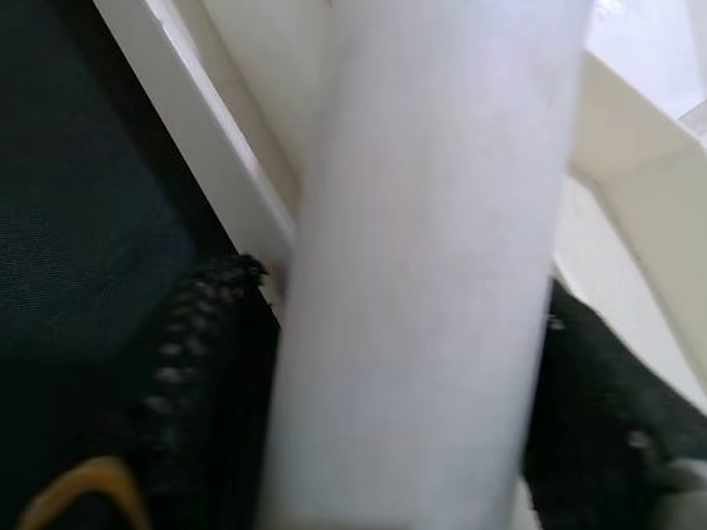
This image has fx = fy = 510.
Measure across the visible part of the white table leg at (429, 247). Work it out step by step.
Actual span ≈ 3.4 cm
Endpoints: (298, 232), (550, 261)
Span in the image = √((550 - 298)² + (261 - 232)²) = 254 px
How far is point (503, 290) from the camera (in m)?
0.06
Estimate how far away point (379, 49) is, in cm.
6.5
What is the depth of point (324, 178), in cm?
6.7
